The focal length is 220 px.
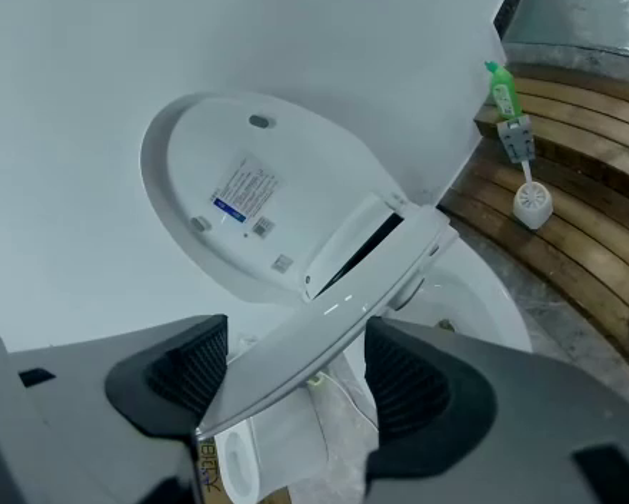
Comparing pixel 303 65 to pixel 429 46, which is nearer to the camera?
pixel 303 65

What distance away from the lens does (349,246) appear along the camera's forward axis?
1.712 feet

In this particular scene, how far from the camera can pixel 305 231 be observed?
52.1 centimetres

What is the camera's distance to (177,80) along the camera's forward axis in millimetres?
312

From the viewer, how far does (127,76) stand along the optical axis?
26.2 cm

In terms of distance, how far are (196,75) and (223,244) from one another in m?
0.397

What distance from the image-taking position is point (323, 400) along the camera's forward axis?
105.3 centimetres

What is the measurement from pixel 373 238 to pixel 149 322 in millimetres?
775

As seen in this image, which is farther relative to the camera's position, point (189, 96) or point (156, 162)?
point (156, 162)

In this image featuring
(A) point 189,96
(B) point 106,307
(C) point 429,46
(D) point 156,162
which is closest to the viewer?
(A) point 189,96

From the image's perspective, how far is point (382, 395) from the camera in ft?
0.279

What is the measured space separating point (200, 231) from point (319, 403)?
3.532ft

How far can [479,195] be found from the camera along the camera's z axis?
71.2 centimetres

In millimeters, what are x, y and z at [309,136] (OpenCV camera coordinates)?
(-6, -225, 387)

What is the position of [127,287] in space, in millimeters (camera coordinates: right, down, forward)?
(-573, 134, 541)

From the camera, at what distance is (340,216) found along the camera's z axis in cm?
51.8

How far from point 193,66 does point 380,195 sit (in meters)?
0.512
